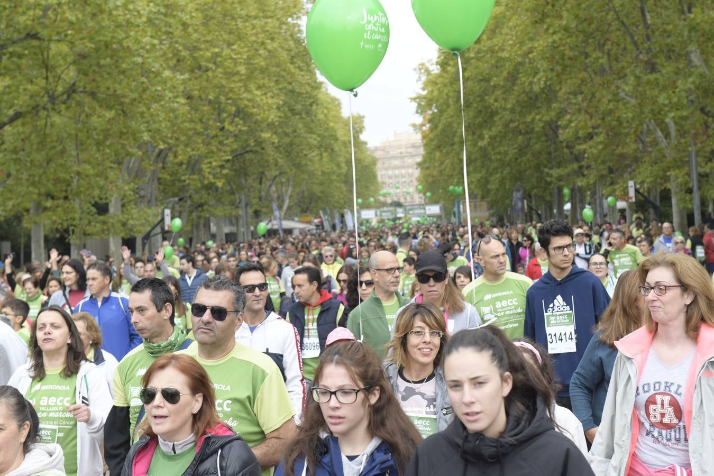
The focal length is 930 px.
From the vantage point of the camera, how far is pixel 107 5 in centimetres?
2047

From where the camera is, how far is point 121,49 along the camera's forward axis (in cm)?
2164

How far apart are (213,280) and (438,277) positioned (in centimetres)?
204

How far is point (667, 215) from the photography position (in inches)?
1737

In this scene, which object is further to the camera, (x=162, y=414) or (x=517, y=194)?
(x=517, y=194)

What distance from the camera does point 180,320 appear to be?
9695mm

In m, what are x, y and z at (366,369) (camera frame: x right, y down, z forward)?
(0.04, 0.55, 3.90)

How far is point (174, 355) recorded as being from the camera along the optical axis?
405 cm

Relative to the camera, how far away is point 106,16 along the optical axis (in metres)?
20.8

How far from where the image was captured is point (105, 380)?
575cm

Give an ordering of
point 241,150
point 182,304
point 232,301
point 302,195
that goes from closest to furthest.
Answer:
point 232,301
point 182,304
point 241,150
point 302,195

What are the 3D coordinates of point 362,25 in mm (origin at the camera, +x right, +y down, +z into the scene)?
(42, -1757, 7707)

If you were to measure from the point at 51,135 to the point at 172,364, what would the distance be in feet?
61.8

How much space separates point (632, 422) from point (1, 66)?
733 inches

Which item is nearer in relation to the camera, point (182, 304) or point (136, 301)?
point (136, 301)

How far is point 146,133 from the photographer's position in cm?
2425

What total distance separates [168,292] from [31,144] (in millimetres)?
17472

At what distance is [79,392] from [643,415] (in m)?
3.26

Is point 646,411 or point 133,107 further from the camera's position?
point 133,107

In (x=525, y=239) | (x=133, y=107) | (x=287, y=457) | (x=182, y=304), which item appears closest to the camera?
(x=287, y=457)

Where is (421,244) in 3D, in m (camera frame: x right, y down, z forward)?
(1.11, 0.10, 15.96)

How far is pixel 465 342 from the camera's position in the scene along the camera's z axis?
120 inches

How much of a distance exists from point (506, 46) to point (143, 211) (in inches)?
528
